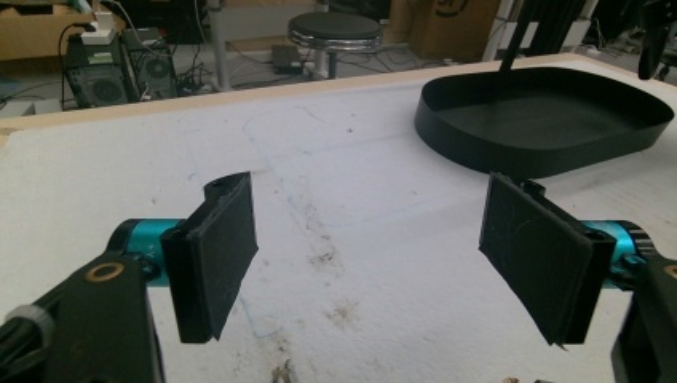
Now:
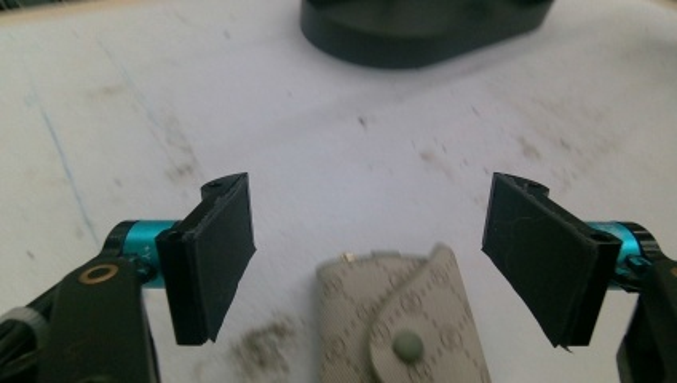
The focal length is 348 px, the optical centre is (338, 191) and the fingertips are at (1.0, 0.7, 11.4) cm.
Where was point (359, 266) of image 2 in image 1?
out of view
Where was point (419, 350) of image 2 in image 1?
out of view
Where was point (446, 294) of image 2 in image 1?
out of view
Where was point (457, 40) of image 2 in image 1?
[574, 155]
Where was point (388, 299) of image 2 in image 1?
out of view
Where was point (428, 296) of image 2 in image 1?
out of view
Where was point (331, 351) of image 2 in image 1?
out of view
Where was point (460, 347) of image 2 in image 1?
out of view
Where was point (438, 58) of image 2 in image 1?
[554, 170]
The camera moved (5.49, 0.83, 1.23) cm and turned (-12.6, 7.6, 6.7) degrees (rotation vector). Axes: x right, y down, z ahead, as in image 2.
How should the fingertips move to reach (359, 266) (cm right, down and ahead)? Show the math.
Match in image 1: out of view, so can't triangulate
Depth by eye: about 15.7 cm
Right of the camera = (x - centre x) * depth / focal length = (359 - 338) * 15.7 / 348 = 0.9 cm
Down from the camera = (y - centre y) * depth / focal length = (266 - 191) * 15.7 / 348 = 3.4 cm
Offset = (right, down, depth) - fingertips = (0.9, 3.4, 15.7) - (1.0, 0.7, 11.4) = (-0.1, 2.7, 4.3) cm
Would closing now pinch that exact spot? no
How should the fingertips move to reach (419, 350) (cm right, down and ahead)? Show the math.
Match in image 1: out of view, so can't triangulate
Depth by eye: about 13.0 cm
Right of the camera = (x - centre x) * depth / focal length = (419 - 338) * 13.0 / 348 = 3.0 cm
Down from the camera = (y - centre y) * depth / focal length = (350 - 191) * 13.0 / 348 = 5.9 cm
Offset = (right, down, depth) - fingertips = (3.0, 5.9, 13.0) - (1.0, 0.7, 11.4) = (2.0, 5.2, 1.6) cm
Would closing now pinch that exact spot? no
